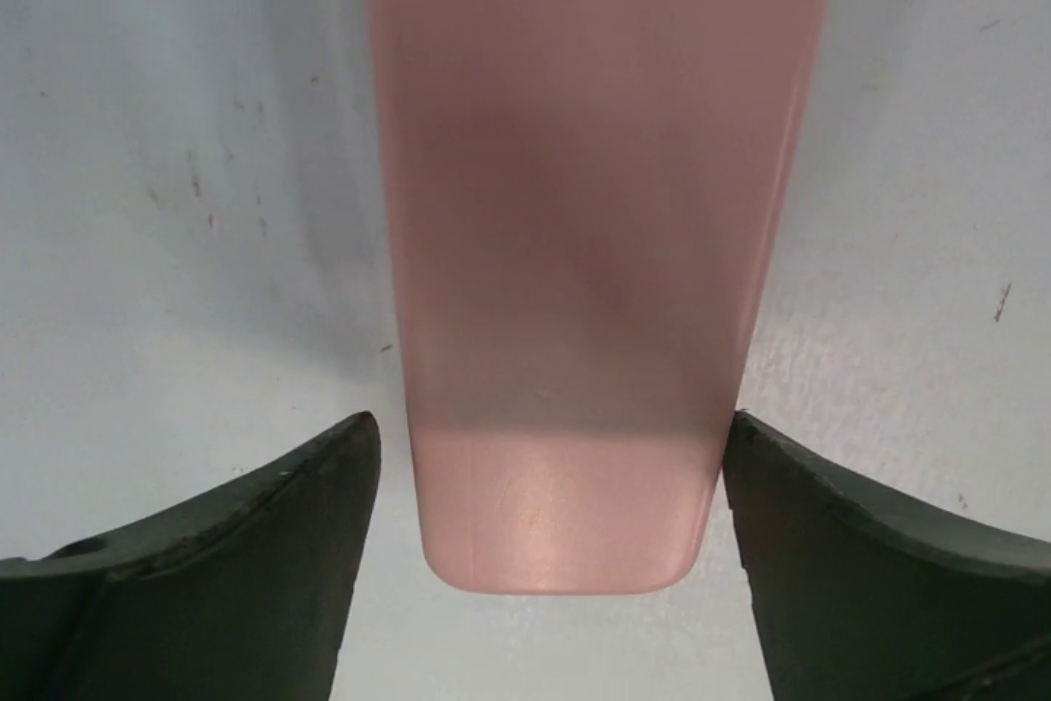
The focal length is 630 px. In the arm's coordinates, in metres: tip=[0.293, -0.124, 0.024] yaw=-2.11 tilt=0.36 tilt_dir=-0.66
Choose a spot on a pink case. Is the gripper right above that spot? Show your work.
Pink case: at (590, 117)
Going straight down, the gripper lands at: (550, 427)
Error right in the picture ≈ 0.007 m
Error up in the picture ≈ 0.073 m
Picture right, in the arm's axes = (cos(yaw), sin(yaw)) = (cos(-2.11), sin(-2.11)) = (-0.513, -0.858)
Picture up, in the arm's axes = (-sin(yaw), cos(yaw)) = (0.858, -0.513)
Move = error right × picture right + error up × picture up = 0.007 × (-0.513, -0.858) + 0.073 × (0.858, -0.513) = (0.059, -0.043) m
Target = tip + move = (0.293, -0.124) + (0.059, -0.043) = (0.352, -0.167) m
Length of the move = √(0.059² + (-0.043)²) = 0.073 m
Lined up (within 0.02 m)? 0.073 ≥ 0.02, so no
